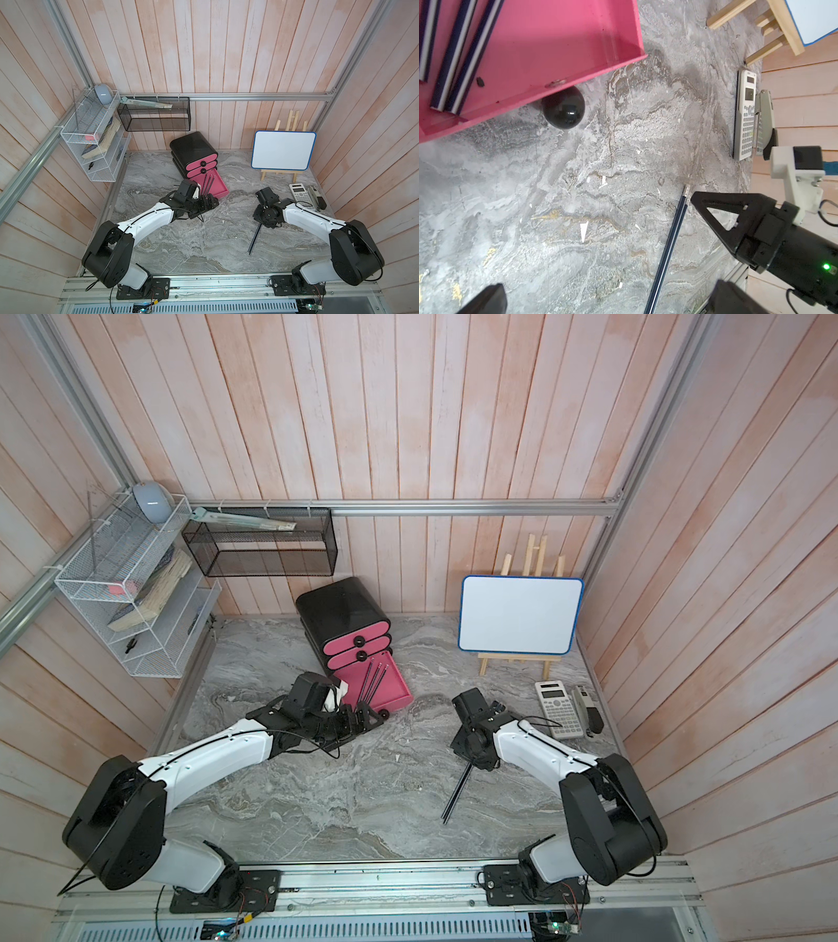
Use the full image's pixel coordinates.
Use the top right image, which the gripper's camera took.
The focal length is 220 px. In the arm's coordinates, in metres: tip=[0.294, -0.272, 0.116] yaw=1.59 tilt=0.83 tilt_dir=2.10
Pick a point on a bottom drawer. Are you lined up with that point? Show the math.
Bottom drawer: pixel (538, 30)
Spot straight below the gripper: (516, 226)
Gap right in the picture ≈ 0.015 m
Gap up in the picture ≈ 0.131 m
Picture right, in the arm's axes = (cos(yaw), sin(yaw)) = (cos(1.59), sin(1.59)) = (-0.019, 1.000)
Picture up, in the arm's axes = (-sin(yaw), cos(yaw)) = (-1.000, -0.019)
Move = gap right · picture right + gap up · picture up = 0.015 · (-0.019, 1.000) + 0.131 · (-1.000, -0.019) = (-0.131, 0.013) m
Target = tip + move = (0.294, -0.272) + (-0.131, 0.013) = (0.163, -0.259) m
Length of the move = √((-0.131)² + 0.013²) = 0.132 m
Lined up (within 0.02 m)? 0.132 ≥ 0.02, so no
